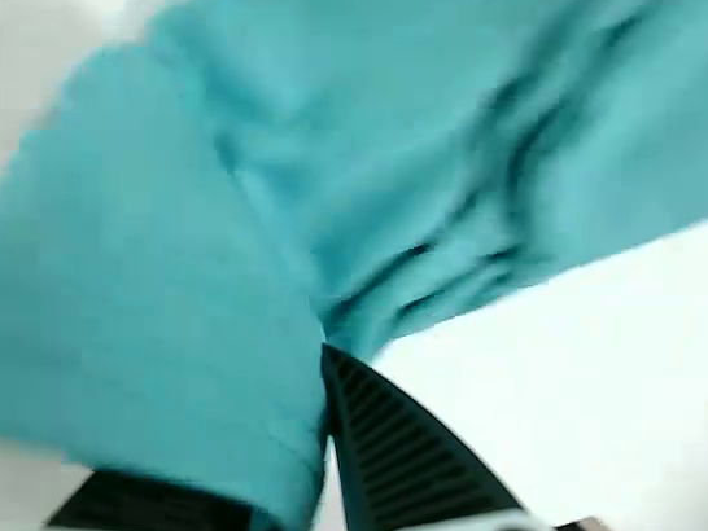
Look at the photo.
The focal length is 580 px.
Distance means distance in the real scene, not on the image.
A straight line from the point at (x=103, y=34) to the point at (x=578, y=236) would be 15.2 cm long.
A string stretched from the point at (x=559, y=27) to the point at (x=617, y=45) would measure 1.8 cm.
The vector from the point at (x=624, y=220) to the point at (x=681, y=121) has a length of 3.3 cm.
The estimated depth of the point at (x=573, y=382) from the camera is 23.3 cm.
The front-to-back separation from the point at (x=103, y=34) back to the point at (x=624, y=220) is 3.1 cm.
The picture puts the point at (x=559, y=27) at a depth of 16.4 cm.
The point at (x=578, y=236) appears at a camera distance of 18.8 cm.
